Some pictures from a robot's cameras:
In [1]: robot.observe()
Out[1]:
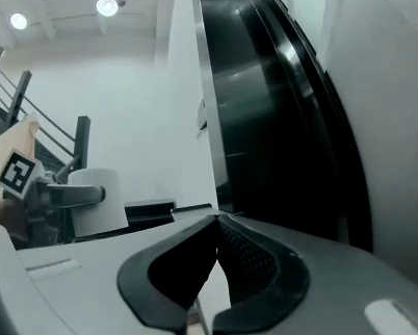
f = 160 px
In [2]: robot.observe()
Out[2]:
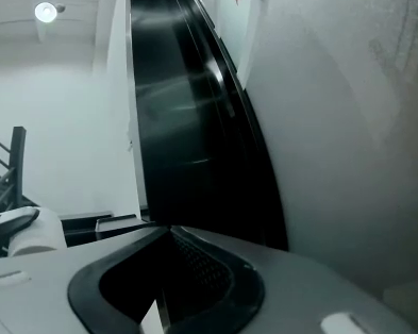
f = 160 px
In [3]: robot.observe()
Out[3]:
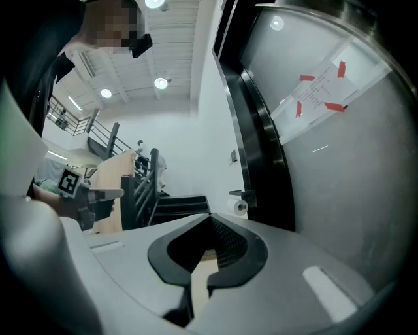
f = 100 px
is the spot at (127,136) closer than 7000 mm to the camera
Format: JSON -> {"result": true}
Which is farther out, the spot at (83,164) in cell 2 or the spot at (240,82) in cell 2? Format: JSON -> {"result": "spot at (83,164) in cell 2"}
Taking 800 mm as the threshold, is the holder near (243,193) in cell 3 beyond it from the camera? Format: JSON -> {"result": false}
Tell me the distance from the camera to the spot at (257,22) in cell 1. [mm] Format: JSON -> {"result_mm": 353}
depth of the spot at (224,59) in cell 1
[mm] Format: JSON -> {"result_mm": 310}
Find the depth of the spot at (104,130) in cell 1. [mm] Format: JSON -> {"result_mm": 3169}
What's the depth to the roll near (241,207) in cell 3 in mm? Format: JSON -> {"result_mm": 518}
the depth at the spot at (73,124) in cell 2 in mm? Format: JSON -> {"result_mm": 2608}
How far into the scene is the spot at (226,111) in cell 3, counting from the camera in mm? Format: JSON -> {"result_mm": 1155}
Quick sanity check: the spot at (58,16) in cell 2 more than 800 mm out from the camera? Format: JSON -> {"result": true}
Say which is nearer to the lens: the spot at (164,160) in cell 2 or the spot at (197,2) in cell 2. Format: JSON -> {"result": "spot at (164,160) in cell 2"}
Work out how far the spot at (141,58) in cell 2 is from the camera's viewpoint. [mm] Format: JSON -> {"result_mm": 334}
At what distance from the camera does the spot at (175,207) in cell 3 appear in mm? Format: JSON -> {"result_mm": 2027}
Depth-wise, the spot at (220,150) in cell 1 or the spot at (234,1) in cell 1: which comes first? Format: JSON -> {"result": "spot at (220,150) in cell 1"}
